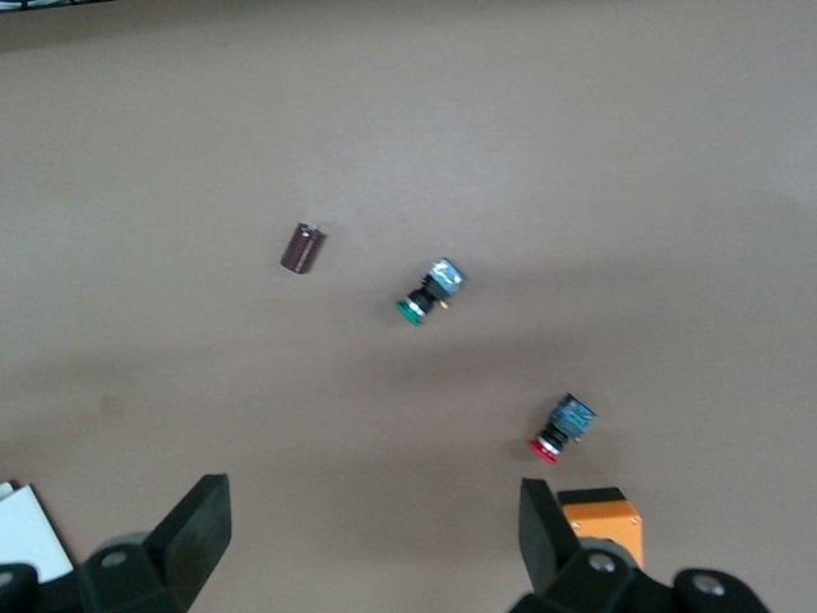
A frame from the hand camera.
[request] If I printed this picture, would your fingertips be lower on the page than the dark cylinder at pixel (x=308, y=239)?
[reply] yes
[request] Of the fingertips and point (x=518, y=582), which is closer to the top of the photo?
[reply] the fingertips
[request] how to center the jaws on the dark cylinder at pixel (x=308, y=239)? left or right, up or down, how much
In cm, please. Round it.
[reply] 10 centimeters to the left, 9 centimeters up
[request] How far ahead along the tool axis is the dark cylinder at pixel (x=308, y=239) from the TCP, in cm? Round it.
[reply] 39 centimeters
